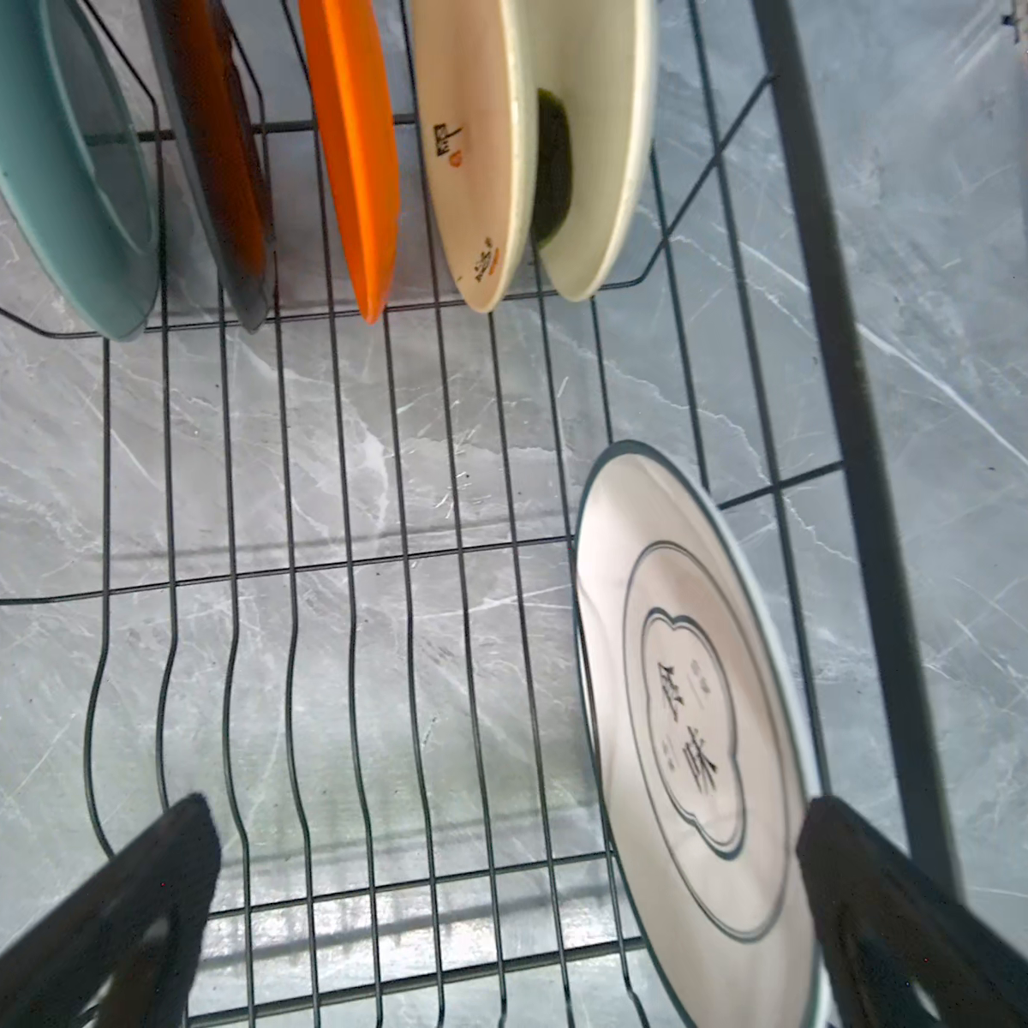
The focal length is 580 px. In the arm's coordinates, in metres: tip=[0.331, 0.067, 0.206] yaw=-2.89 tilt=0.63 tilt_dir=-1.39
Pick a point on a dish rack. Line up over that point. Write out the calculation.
Dish rack: pixel (522, 961)
Where the gripper would land: (491, 674)
Gap right in the picture ~ 0.015 m
Gap up in the picture ~ -0.121 m
Picture right, in the arm's axes = (cos(yaw), sin(yaw)) = (cos(-2.89), sin(-2.89)) = (-0.969, -0.249)
Picture up, in the arm's axes = (-sin(yaw), cos(yaw)) = (0.249, -0.969)
Move = gap right * picture right + gap up * picture up = 0.015 * (-0.969, -0.249) + (-0.121) * (0.249, -0.969) = (-0.045, 0.114) m
New position = tip + move = (0.331, 0.067) + (-0.045, 0.114) = (0.286, 0.181) m
Length of the move = sqrt((-0.045)**2 + 0.114**2) = 0.123 m
Lined up already (within 0.02 m)? 0.123 >= 0.02, so no
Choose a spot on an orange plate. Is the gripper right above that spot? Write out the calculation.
Orange plate: pixel (368, 165)
Where the gripper would land: (491, 674)
Gap right in the picture ~ -0.044 m
Gap up in the picture ~ 0.168 m
Picture right, in the arm's axes = (cos(yaw), sin(yaw)) = (cos(-2.89), sin(-2.89)) = (-0.969, -0.249)
Picture up, in the arm's axes = (-sin(yaw), cos(yaw)) = (0.249, -0.969)
Move = gap right * picture right + gap up * picture up = -0.044 * (-0.969, -0.249) + 0.168 * (0.249, -0.969) = (0.084, -0.152) m
New position = tip + move = (0.331, 0.067) + (0.084, -0.152) = (0.415, -0.085) m
Length of the move = sqrt(0.084**2 + (-0.152)**2) = 0.174 m
Lined up (within 0.02 m)? 0.174 >= 0.02, so no
